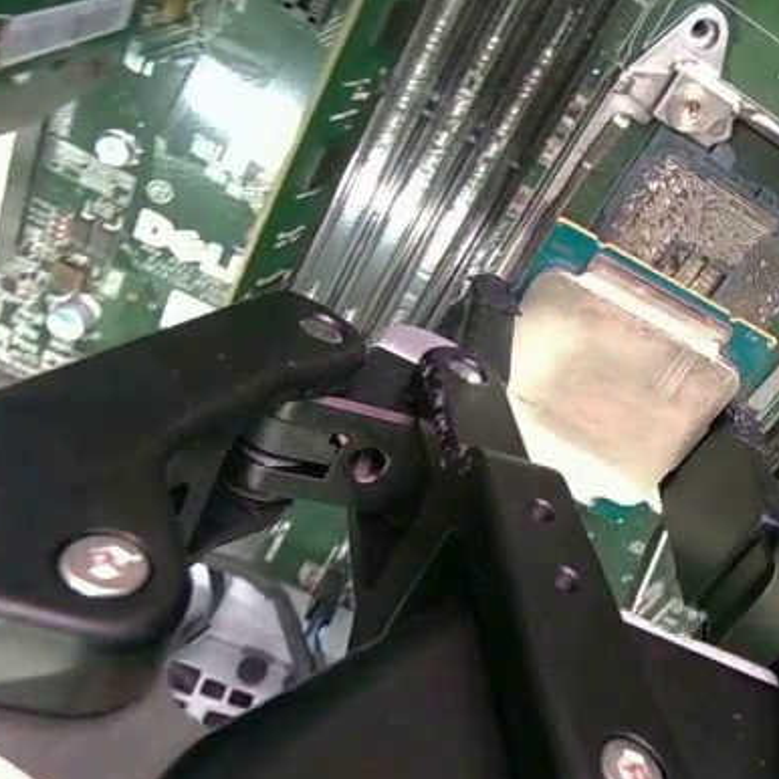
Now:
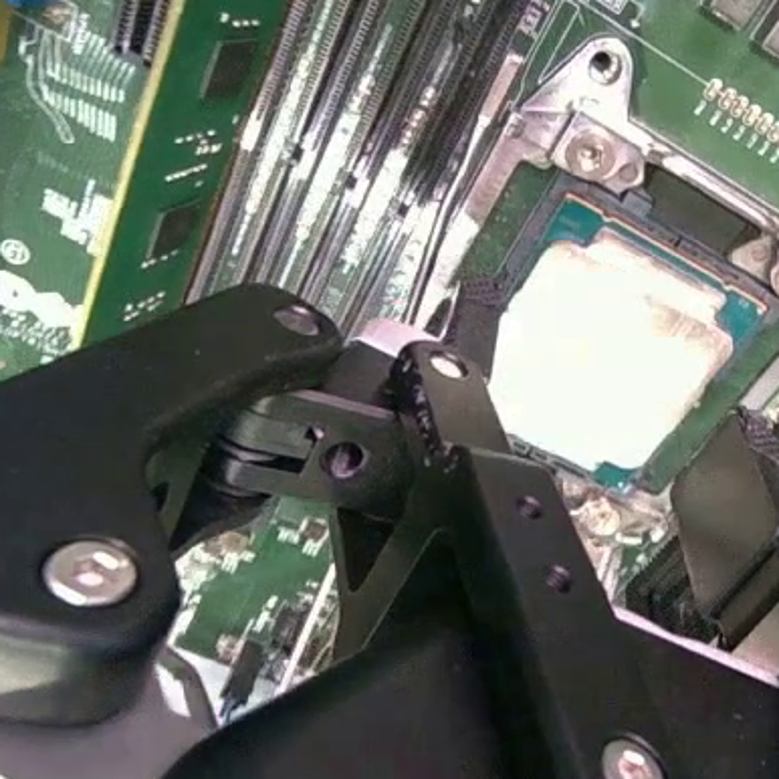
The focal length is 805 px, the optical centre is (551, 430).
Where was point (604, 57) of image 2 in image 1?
[704, 24]
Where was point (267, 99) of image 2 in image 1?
[409, 55]
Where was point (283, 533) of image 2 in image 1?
hidden
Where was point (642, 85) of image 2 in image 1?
[734, 50]
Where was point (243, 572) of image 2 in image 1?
hidden
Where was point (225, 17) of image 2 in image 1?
out of view
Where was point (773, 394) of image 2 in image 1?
out of view
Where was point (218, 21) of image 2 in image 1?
out of view
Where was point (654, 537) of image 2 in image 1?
hidden
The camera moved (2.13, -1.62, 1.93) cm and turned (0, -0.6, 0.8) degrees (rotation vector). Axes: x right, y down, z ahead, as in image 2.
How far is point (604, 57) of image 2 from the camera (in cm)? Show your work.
In image 1: (704, 24)
Lens distortion: small
Without the rotation = (704, 24) rotated by (0, 0.6, -0.8) degrees = (707, 21)
Shift in x = 707 - 604 = 103 px
Pixels from centre = 707 - 551 = 156 px
Depth = (focal length * move right - pixels from centre * move ahead) / shift = (805 * 2.13 - 156 * 1.93) / 103 = (1714.65 - 301.08) / 103 = 1413.57 / 103 = 13.7 cm
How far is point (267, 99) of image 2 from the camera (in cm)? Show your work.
In image 1: (409, 55)
Lens distortion: small
Without the rotation = (409, 55) rotated by (0, 0.6, -0.8) degrees = (412, 58)
Shift in x = 412 - 267 = 145 px
Pixels from centre = 412 - 551 = -139 px
Depth = (focal length * move right - pixels from centre * move ahead) / shift = (805 * 2.13 - (-139) * 1.93) / 145 = (1714.65 - (-268.27)) / 145 = 1982.92 / 145 = 13.7 cm
